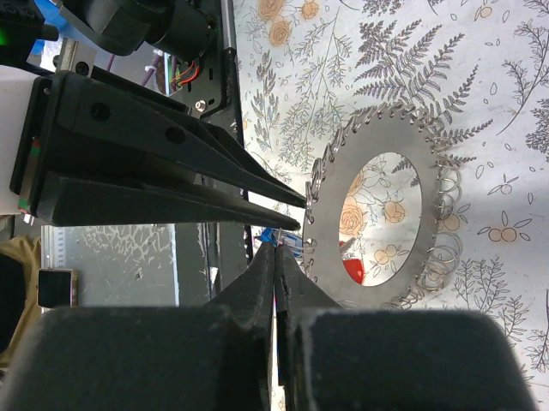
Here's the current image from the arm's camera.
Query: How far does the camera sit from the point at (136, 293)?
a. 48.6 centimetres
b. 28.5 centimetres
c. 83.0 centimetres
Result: a
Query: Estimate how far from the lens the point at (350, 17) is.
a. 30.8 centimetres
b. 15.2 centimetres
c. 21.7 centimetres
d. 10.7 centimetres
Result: a
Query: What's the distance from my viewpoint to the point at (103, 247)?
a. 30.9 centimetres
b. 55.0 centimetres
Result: b
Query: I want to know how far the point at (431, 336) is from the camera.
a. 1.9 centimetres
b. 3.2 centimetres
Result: b
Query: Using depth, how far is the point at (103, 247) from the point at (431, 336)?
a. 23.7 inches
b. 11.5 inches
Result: a
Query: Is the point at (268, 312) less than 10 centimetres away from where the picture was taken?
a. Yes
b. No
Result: a
